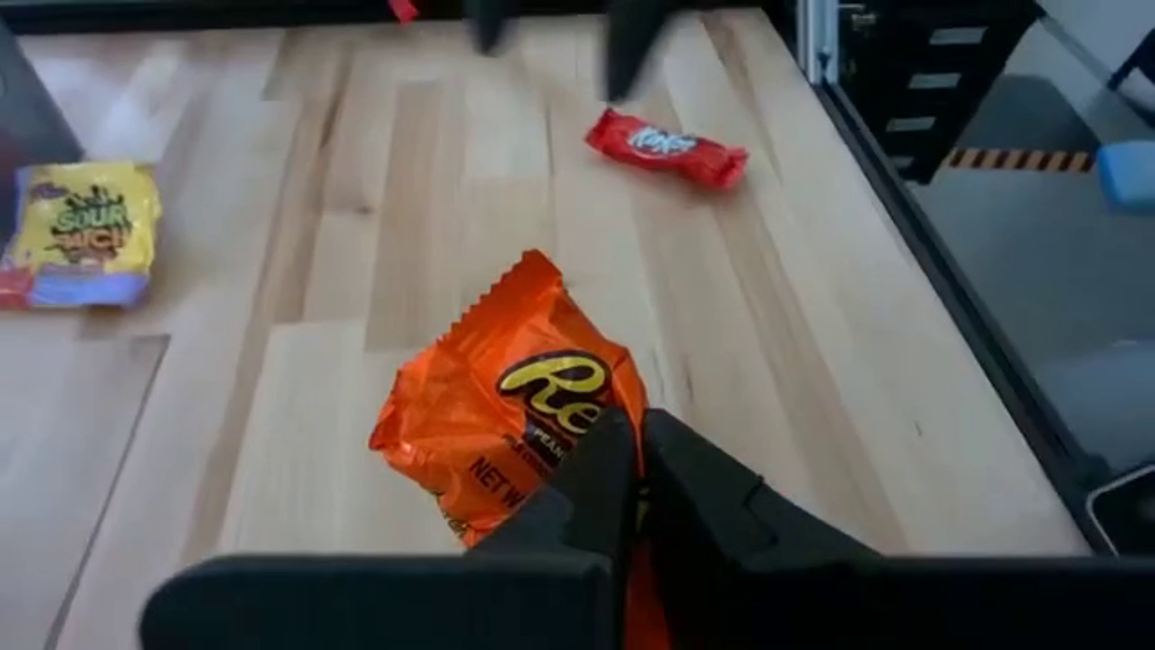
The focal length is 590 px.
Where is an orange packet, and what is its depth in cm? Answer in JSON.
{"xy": [502, 390], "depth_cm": 11.1}
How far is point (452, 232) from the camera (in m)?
0.303
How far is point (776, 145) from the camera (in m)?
0.353
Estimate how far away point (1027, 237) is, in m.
1.527
